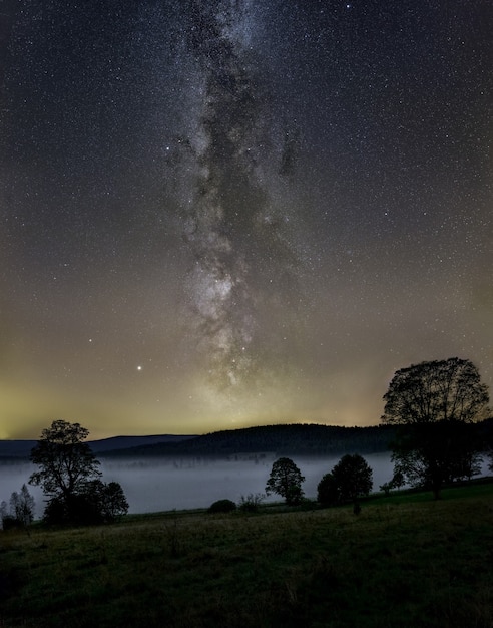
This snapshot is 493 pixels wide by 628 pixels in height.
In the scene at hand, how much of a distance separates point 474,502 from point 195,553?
22936 millimetres

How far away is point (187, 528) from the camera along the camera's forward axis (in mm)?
24734

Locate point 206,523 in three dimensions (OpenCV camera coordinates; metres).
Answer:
(-2.73, 14.40, 28.47)

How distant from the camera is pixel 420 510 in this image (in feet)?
88.8

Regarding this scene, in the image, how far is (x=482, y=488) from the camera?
148ft

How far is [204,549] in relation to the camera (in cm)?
1628

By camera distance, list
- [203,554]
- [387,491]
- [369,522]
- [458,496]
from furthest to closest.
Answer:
[387,491] → [458,496] → [369,522] → [203,554]

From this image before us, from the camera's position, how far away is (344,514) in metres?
29.5

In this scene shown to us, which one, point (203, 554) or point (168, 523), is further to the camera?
point (168, 523)

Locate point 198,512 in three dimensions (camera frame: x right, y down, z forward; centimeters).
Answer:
(-737, 3065, 6397)

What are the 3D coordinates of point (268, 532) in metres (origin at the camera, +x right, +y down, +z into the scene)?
(1.07, 10.87, 20.59)

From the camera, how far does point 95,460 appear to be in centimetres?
4397

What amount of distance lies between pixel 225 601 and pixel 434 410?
3223 centimetres

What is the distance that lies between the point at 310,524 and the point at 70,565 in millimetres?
13221

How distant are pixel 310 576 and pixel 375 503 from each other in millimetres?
42454

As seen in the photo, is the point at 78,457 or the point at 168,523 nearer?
the point at 168,523

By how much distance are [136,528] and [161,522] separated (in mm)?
10269

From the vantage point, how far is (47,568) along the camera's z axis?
48.6ft

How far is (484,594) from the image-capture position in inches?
355

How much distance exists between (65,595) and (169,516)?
5184 centimetres

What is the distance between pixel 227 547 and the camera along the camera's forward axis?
16.9 metres

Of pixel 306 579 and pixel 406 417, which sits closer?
pixel 306 579

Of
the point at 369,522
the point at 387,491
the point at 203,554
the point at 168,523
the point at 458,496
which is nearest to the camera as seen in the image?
the point at 203,554
